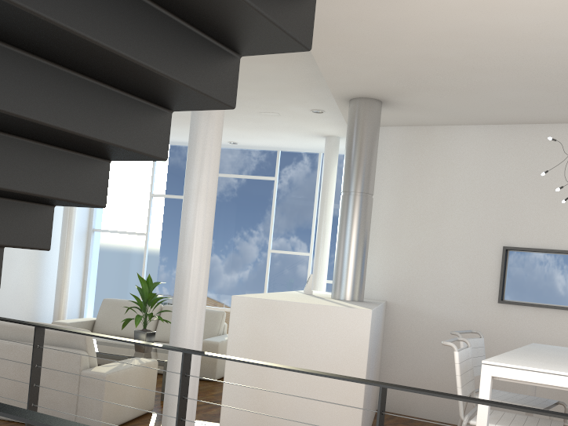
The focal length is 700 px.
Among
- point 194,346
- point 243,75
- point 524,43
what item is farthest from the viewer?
point 243,75

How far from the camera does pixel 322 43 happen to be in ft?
12.2

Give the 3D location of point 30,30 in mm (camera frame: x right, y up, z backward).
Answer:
(-576, 414, -1589)

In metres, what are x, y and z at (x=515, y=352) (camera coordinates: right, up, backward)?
(1.06, -0.64, -3.19)

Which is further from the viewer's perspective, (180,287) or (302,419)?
(302,419)

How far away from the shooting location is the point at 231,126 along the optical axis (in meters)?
7.13

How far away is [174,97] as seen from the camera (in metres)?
2.12

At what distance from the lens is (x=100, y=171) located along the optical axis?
237 centimetres

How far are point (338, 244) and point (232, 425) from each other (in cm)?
155

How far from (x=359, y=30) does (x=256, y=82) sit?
1997 millimetres

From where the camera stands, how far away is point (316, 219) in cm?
817

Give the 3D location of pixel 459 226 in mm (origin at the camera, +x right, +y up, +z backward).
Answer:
(1292, -102, -5196)

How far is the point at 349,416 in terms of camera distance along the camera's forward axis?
11.6 ft

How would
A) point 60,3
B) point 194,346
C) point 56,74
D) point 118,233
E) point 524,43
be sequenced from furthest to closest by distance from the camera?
point 118,233 → point 524,43 → point 194,346 → point 56,74 → point 60,3

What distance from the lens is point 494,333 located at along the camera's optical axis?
4.99m

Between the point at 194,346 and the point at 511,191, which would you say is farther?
the point at 511,191

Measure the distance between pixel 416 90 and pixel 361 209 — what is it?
2.73 feet

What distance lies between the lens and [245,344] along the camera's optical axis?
367 cm

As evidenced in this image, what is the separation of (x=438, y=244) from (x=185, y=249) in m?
2.72

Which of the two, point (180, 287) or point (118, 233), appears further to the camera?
point (118, 233)

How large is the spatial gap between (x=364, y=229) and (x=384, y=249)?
0.82 metres

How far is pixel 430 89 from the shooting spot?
4405 mm

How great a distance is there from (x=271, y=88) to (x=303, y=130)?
1550mm
